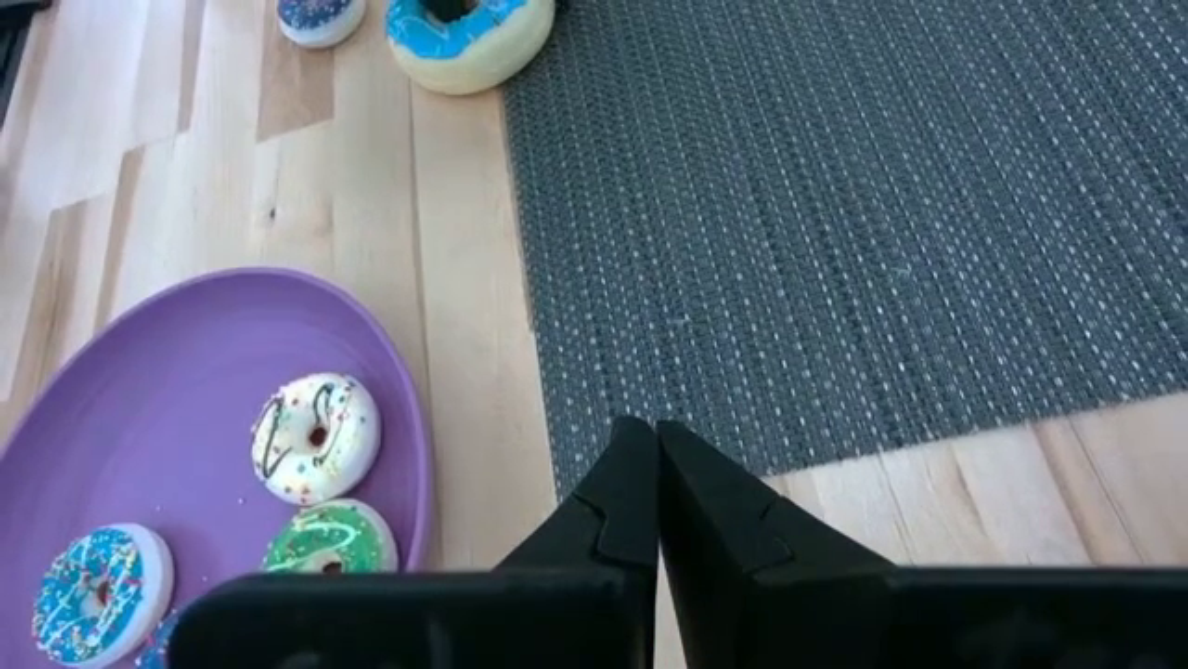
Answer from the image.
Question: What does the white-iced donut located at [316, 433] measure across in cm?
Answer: roughly 4.6 cm

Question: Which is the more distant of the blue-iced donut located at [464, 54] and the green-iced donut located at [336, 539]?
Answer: The blue-iced donut is further.

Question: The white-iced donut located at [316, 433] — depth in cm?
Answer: Maybe 21.9 cm.

